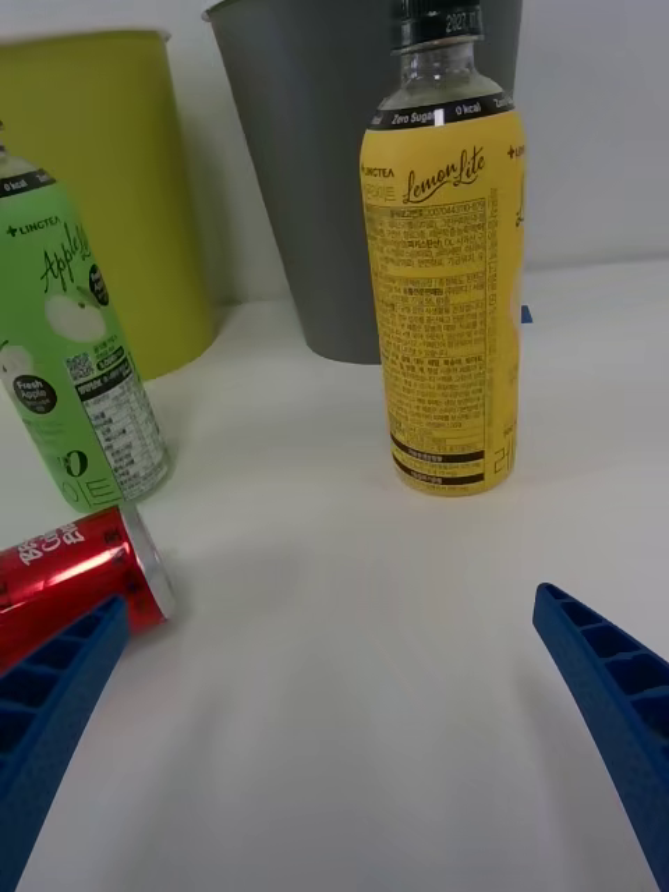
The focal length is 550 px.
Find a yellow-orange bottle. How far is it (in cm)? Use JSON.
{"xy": [445, 174], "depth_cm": 18.9}
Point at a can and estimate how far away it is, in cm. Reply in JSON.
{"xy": [45, 587], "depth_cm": 19.8}
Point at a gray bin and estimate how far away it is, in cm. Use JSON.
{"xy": [305, 94], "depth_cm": 30.8}
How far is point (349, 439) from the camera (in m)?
0.331
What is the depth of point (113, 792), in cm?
17.7
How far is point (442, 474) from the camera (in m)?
0.263
